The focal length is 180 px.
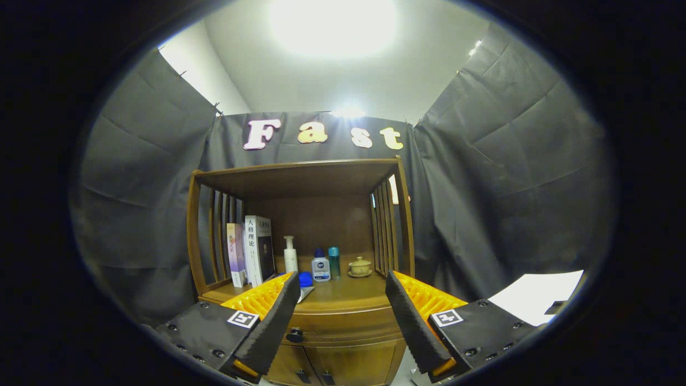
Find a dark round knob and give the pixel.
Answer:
(295, 334)

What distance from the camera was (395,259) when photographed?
441 mm

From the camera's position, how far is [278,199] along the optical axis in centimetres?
71.6

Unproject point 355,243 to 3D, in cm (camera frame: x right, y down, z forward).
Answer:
(4.9, 22.8, 68.6)

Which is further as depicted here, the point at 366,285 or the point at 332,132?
the point at 332,132

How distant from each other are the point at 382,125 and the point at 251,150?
131.8cm

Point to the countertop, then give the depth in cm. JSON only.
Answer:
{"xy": [346, 297], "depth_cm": 39.6}

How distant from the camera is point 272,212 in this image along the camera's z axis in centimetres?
69.7

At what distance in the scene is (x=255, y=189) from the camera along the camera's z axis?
22.10 inches

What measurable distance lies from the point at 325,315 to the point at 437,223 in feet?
3.171

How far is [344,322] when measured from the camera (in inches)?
11.52

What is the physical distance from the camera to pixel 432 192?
1172 mm

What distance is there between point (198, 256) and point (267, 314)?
0.444 m

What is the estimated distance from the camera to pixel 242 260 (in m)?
0.465

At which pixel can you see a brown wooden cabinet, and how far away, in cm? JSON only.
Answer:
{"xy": [341, 322], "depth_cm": 29.2}

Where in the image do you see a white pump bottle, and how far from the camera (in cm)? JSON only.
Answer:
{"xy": [290, 255], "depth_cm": 55.9}

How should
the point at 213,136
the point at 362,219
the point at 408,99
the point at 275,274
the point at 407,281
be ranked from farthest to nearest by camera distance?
the point at 408,99, the point at 213,136, the point at 362,219, the point at 275,274, the point at 407,281

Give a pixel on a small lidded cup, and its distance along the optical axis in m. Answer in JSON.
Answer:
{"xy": [359, 267], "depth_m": 0.569}

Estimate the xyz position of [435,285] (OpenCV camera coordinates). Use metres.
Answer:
(0.612, 0.689, 0.933)

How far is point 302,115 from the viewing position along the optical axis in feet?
5.563

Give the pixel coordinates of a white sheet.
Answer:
[540,297]

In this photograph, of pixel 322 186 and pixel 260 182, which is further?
pixel 322 186

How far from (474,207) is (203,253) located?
5.093ft
